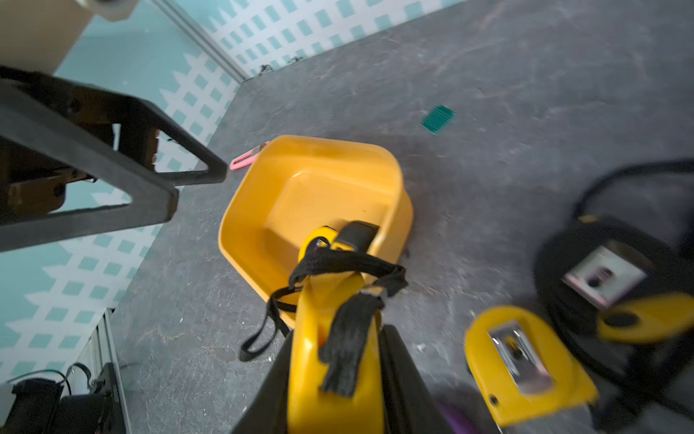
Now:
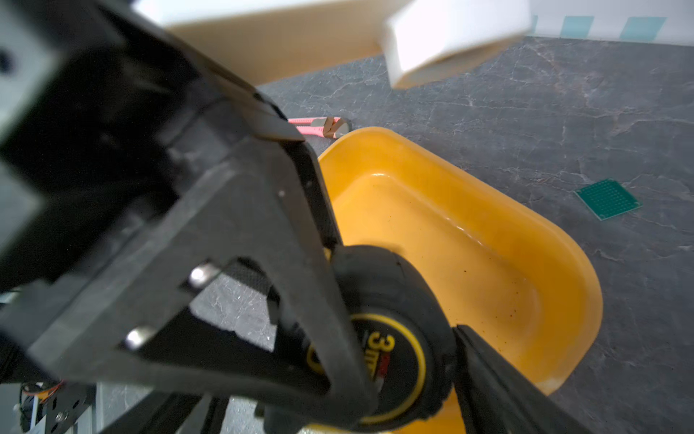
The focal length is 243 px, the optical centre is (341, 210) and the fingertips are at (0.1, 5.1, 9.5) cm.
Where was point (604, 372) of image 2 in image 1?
[447, 232]
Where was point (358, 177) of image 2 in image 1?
[285, 181]
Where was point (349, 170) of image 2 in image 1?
[275, 178]
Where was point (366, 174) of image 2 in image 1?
[290, 176]
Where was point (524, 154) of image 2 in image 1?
[389, 112]
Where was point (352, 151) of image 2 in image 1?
[271, 161]
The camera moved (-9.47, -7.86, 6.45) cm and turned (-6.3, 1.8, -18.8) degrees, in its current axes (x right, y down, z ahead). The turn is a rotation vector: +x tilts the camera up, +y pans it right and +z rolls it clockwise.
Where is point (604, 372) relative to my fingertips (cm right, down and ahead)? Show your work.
Same point in image 1: (447, 232)
Lens distortion: small
Corrected for the turn = (447, 232) rotated by (6.3, -1.8, 18.8) degrees = (429, 237)
Parallax in x = 429 - 604 = -175 px
Pixels from centre = 429 - 341 = 88 px
Depth = (focal length * move right - pixels from centre * move ahead) / parallax = (243 * (-9.47) - 88 * 6.45) / (-175) = (-2301.21 - 567.6) / (-175) = -2868.81 / (-175) = 16.4 cm
Right of the camera ~ 17.7 cm
Down from the camera ~ 10.2 cm
From the fingertips = (right, down, depth) - fingertips = (17.7, 10.2, 16.4) - (0.1, 5.1, 9.5) = (17.6, 5.1, 6.9) cm
If I closed now, would that point be between the fingertips? no
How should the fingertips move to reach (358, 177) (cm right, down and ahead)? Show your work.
Same point in image 1: (285, 181)
Lens distortion: small
Corrected for the turn = (285, 181) rotated by (6.3, -1.8, 18.8) degrees = (293, 135)
Parallax in x = 293 - 358 = -65 px
Pixels from centre = 293 - 341 = -48 px
Depth = (focal length * move right - pixels from centre * move ahead) / parallax = (243 * (-9.47) - (-48) * 6.45) / (-65) = (-2301.21 - (-309.6)) / (-65) = -1991.61 / (-65) = 30.6 cm
Right of the camera ~ 2.1 cm
Down from the camera ~ -3.9 cm
From the fingertips = (right, down, depth) - fingertips = (2.1, -3.9, 30.6) - (0.1, 5.1, 9.5) = (2.0, -9.0, 21.1) cm
If I closed now, would that point be between the fingertips? no
